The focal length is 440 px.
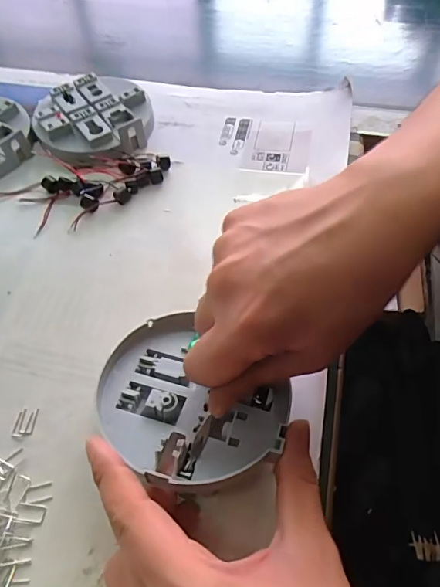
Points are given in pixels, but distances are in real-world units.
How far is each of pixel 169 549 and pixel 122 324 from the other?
0.159 meters

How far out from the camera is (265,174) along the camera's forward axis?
1.185 ft

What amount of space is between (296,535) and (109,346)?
0.163 m

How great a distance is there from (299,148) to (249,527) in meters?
0.289

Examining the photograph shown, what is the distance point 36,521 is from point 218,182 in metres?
0.268

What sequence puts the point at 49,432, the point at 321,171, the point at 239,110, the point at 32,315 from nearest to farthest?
the point at 49,432
the point at 32,315
the point at 321,171
the point at 239,110

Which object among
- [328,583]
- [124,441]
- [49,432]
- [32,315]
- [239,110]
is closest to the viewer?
[328,583]

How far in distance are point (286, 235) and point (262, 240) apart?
0.45 inches

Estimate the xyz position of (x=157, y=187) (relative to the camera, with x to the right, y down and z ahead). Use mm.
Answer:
(-51, -87, 361)

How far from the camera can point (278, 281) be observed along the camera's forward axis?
0.192m

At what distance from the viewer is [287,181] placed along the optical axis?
0.354 metres

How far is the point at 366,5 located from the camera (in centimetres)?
77.8

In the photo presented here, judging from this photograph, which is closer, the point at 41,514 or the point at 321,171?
the point at 41,514

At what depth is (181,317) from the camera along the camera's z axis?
0.275 metres

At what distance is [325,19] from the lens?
84.0 cm

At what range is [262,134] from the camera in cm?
39.0

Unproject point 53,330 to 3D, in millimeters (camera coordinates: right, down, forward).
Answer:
(-112, 25, 296)

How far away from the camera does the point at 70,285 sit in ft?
1.028

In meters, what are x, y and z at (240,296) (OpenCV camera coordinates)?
(0.009, 0.002, 0.195)

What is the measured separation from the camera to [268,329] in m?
0.192

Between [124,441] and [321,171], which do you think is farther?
[321,171]

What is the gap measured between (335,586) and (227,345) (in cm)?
10.7
